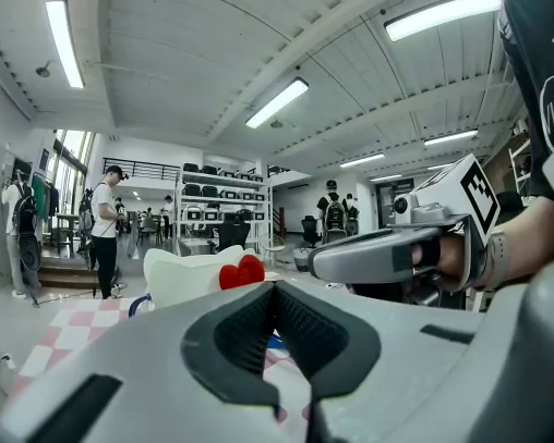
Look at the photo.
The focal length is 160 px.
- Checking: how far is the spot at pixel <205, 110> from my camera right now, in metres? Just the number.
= 2.208
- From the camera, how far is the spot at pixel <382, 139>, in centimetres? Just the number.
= 327.6
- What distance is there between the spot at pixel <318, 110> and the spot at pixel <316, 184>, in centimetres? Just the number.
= 250.4
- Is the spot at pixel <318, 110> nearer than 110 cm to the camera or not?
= Nope.
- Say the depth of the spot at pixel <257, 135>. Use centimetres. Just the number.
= 317.9
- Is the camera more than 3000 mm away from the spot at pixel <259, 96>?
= Nope.
